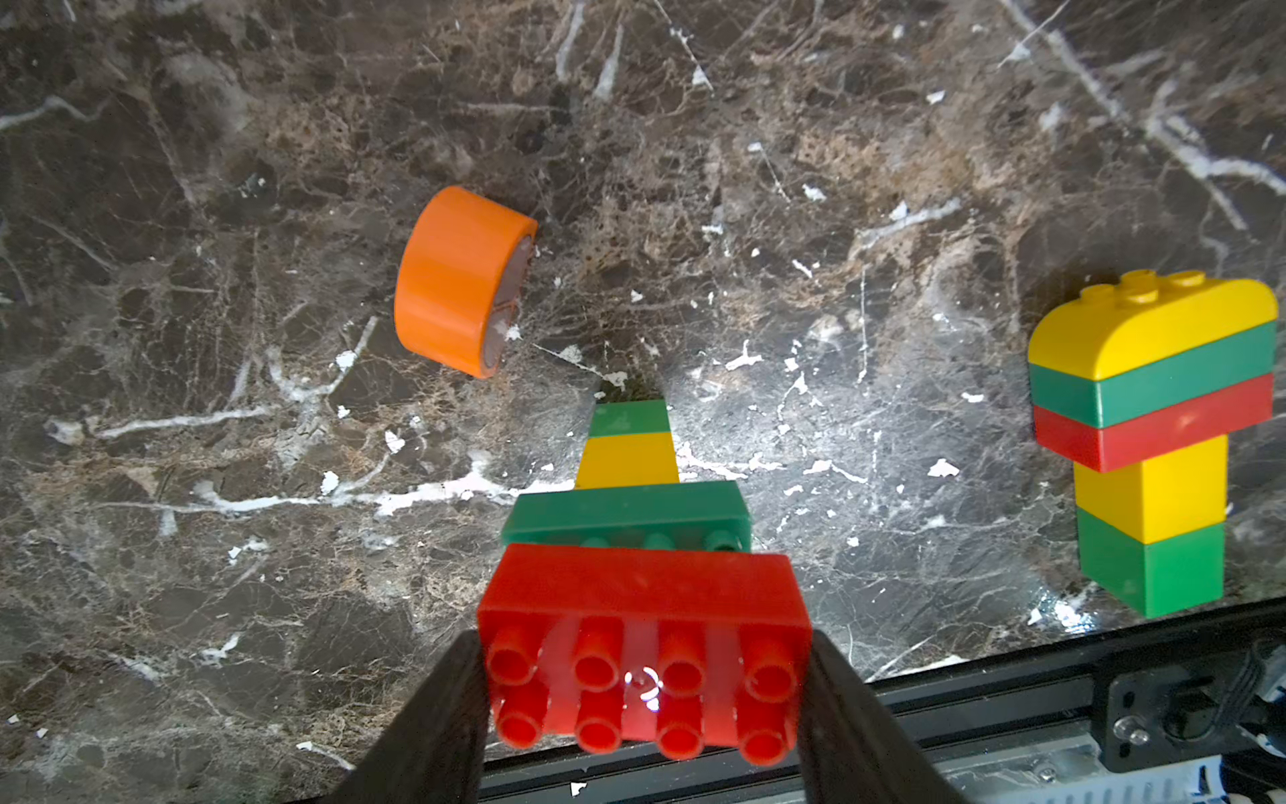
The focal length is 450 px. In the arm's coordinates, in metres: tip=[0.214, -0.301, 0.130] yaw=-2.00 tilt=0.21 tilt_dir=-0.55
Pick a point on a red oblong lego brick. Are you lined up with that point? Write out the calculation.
Red oblong lego brick: pixel (643, 605)
Spot straight below the gripper: (638, 657)
Error right in the image ≈ 0.001 m
Error up in the image ≈ 0.016 m
Image right, in the arm's axes = (cos(yaw), sin(yaw)) = (cos(-2.00), sin(-2.00)) = (-0.416, -0.909)
Image up, in the arm's axes = (-sin(yaw), cos(yaw)) = (0.909, -0.416)
Move = error right × image right + error up × image up = 0.001 × (-0.416, -0.909) + 0.016 × (0.909, -0.416) = (0.014, -0.008) m
Target = tip + move = (0.214, -0.301) + (0.014, -0.008) = (0.228, -0.309) m
Length of the move = √(0.014² + (-0.008)²) = 0.016 m
Lined up (within 0.02 m)? 0.016 < 0.02, so yes
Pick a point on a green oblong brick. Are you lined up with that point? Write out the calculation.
Green oblong brick: pixel (627, 512)
Spot straight below the gripper: (638, 657)
Error right in the image ≈ -0.002 m
Error up in the image ≈ 0.019 m
Image right, in the arm's axes = (cos(yaw), sin(yaw)) = (cos(-2.00), sin(-2.00)) = (-0.416, -0.909)
Image up, in the arm's axes = (-sin(yaw), cos(yaw)) = (0.909, -0.416)
Move = error right × image right + error up × image up = -0.002 × (-0.416, -0.909) + 0.019 × (0.909, -0.416) = (0.018, -0.006) m
Target = tip + move = (0.214, -0.301) + (0.018, -0.006) = (0.232, -0.307) m
Length of the move = √(0.018² + (-0.006)²) = 0.019 m
Lined up (within 0.02 m)? 0.019 < 0.02, so yes
